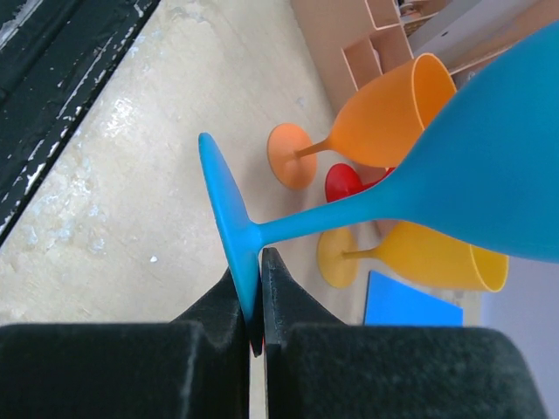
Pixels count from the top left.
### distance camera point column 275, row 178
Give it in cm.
Around 40.3 cm.

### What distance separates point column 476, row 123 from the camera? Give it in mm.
Around 115 mm.

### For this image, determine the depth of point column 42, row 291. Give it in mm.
Around 243 mm.

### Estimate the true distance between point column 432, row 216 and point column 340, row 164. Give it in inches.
Around 14.2 in.

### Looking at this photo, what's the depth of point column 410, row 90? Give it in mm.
Around 277 mm.

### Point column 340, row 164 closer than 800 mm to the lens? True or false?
True.

